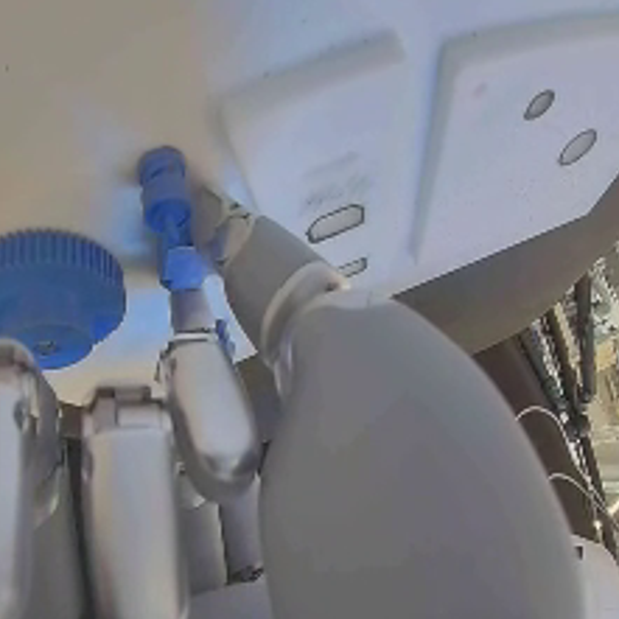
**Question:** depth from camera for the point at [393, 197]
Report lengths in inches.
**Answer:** 5.8

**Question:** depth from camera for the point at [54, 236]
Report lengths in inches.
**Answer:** 4.1

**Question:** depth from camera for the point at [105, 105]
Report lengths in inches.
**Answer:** 3.2

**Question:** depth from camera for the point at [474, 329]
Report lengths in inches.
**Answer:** 17.7

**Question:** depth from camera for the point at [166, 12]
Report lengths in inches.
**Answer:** 2.8

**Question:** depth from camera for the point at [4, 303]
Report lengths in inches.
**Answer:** 3.9

